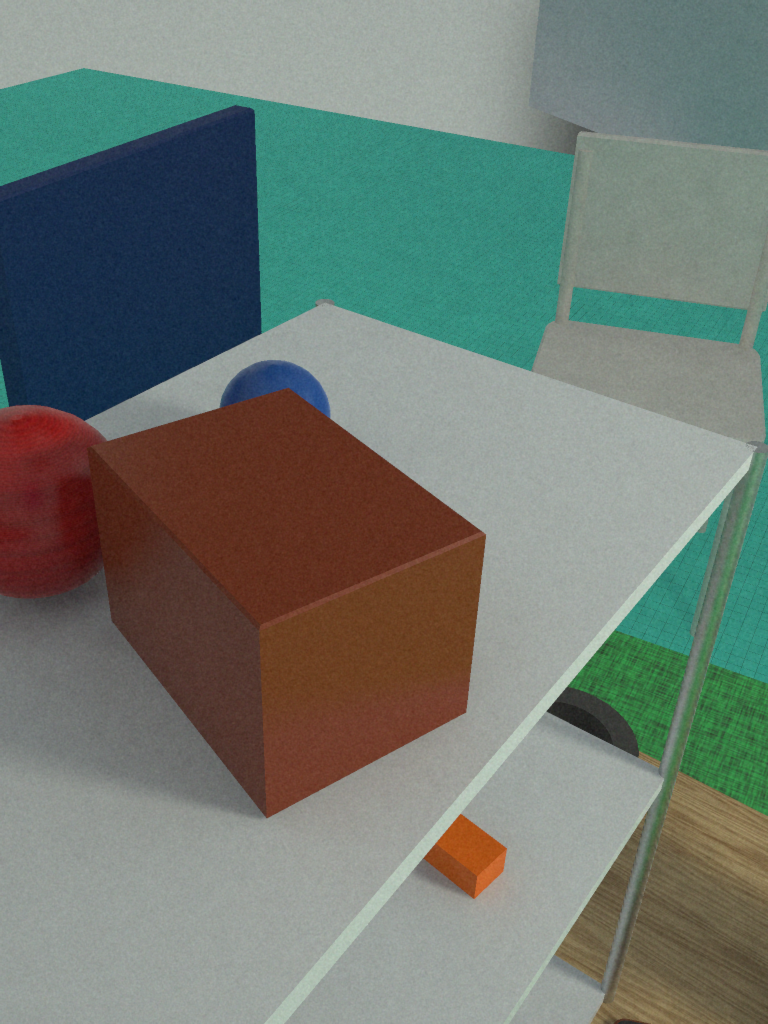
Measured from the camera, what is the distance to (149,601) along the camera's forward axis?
274mm

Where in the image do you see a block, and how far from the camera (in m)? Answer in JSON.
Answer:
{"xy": [468, 856], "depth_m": 0.450}

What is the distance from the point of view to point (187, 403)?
42.2 cm

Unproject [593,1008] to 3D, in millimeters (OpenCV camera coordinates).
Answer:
(121, 287, 608)

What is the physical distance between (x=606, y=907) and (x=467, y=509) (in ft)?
1.359

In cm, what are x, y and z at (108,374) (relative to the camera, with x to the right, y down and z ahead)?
(-43.4, -21.7, 166.0)

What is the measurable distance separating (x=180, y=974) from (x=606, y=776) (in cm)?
32.9

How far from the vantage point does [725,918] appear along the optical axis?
670mm

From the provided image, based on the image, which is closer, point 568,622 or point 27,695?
point 27,695

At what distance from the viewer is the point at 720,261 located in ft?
6.854

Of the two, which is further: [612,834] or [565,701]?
[565,701]

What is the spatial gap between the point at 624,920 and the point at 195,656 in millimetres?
410

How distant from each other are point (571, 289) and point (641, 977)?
5.714 ft

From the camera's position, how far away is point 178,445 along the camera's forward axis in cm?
27.8

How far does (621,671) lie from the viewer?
2.812ft

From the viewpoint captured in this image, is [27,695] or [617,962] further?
[617,962]

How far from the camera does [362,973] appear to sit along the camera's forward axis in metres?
0.421

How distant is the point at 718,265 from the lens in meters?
2.094
